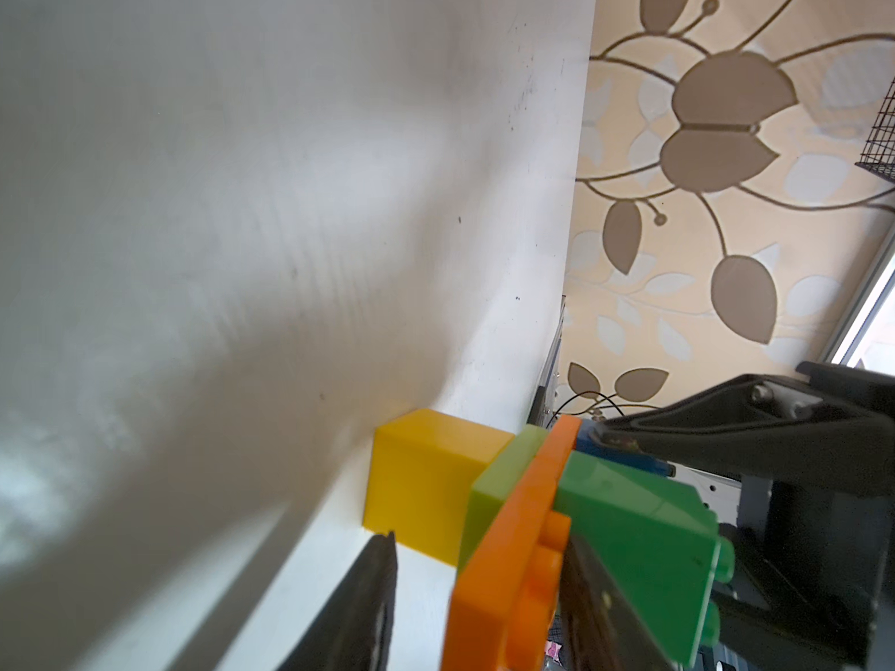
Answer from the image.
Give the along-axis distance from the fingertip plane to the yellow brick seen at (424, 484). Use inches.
Approx. 0.9 inches
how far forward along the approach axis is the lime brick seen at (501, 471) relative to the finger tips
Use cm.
Approx. 1.9 centimetres
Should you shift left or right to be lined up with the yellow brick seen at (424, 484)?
Left
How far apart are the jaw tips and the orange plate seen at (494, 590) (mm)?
Approx. 28 millimetres
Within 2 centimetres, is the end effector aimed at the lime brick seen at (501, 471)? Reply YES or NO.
YES
